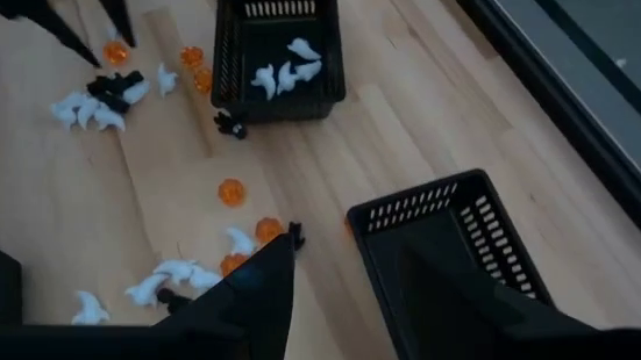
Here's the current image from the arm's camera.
Which of the two, point (x=341, y=208) or point (x=50, y=74), is further from the camera?
Answer: Point (x=50, y=74).
Which of the two, point (x=23, y=145) or point (x=574, y=37), is further from the camera?
Answer: Point (x=574, y=37).
Which of the two, point (x=443, y=329) or point (x=596, y=93), is further from the camera?
Answer: Point (x=596, y=93).
Camera-to-point (x=561, y=240) range? No need to be exact.
Answer: About 326 millimetres.
